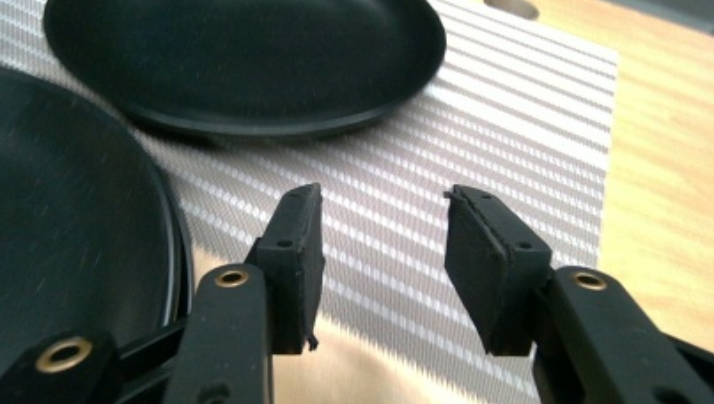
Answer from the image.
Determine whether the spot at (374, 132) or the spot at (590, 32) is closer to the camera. The spot at (374, 132).
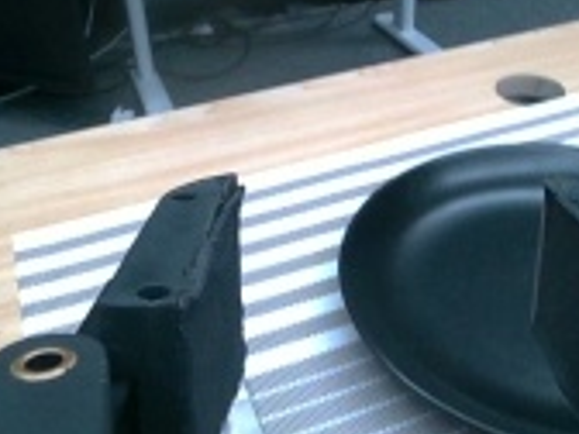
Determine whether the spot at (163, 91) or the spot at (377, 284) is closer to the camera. The spot at (377, 284).
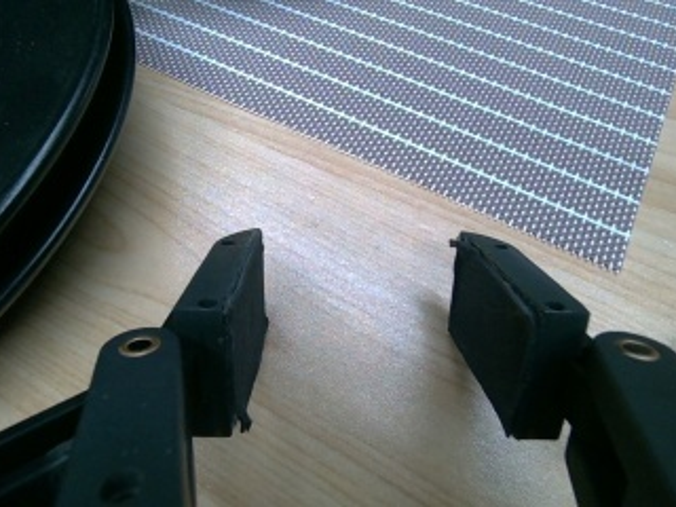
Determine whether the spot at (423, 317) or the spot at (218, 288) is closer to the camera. The spot at (218, 288).
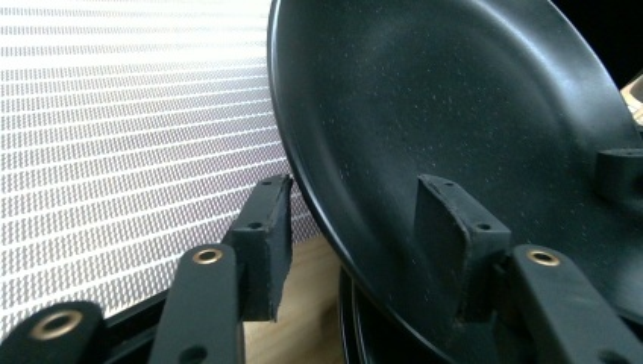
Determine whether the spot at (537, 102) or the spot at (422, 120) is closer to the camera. The spot at (422, 120).
